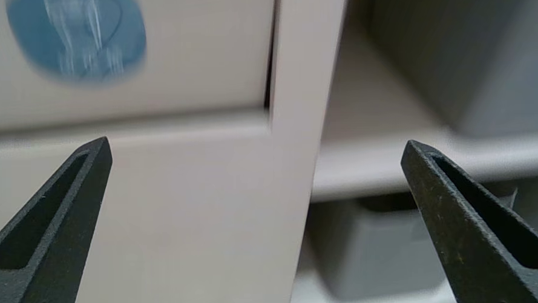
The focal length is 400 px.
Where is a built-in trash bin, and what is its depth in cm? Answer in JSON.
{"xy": [368, 234], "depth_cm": 59.0}
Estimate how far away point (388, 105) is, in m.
0.566
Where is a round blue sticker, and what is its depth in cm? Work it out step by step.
Position in the image: (72, 12)
Endpoints: (11, 28), (144, 28)
Span in pixels = 144 - 11 = 133 px
Actual span ≈ 9.6 cm
Depth = focal length × actual span / span in pixels = 400 × 9.6 / 133 = 28.9 cm
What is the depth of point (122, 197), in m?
0.422
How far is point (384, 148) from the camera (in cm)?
50.0
